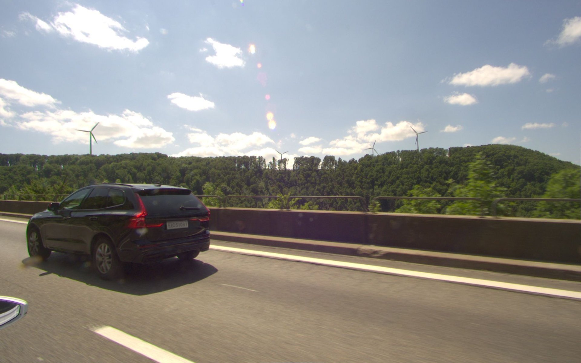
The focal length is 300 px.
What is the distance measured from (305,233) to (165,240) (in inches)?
164

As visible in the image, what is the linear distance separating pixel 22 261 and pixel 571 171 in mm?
18691

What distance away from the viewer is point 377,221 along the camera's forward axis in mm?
7082

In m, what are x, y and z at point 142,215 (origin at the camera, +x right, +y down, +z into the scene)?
(-2.35, 0.44, 4.72)

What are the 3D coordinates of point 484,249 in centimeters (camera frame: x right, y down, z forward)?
(388, 120, 594)

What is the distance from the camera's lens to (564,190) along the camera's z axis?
12.7 m

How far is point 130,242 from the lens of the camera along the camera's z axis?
4.61m

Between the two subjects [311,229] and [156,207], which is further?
[311,229]

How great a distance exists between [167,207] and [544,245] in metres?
6.74

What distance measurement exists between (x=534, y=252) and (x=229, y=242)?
6.99m

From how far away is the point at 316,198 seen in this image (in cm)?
812

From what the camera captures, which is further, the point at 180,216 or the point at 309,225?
the point at 309,225

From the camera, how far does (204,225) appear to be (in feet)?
17.7

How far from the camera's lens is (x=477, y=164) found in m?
10.8

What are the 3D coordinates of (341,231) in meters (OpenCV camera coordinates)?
(1.28, 1.08, 7.55)

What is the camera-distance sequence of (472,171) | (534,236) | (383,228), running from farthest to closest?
(472,171) > (383,228) > (534,236)

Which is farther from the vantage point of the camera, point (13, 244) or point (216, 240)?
point (13, 244)

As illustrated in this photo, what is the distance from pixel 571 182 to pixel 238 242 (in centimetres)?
1392

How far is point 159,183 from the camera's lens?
233 inches

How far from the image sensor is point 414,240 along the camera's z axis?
21.8 feet

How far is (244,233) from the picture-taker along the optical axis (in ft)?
30.1

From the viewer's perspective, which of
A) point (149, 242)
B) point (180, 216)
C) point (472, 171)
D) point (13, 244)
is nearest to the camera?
point (149, 242)

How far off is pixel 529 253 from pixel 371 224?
3.00 m
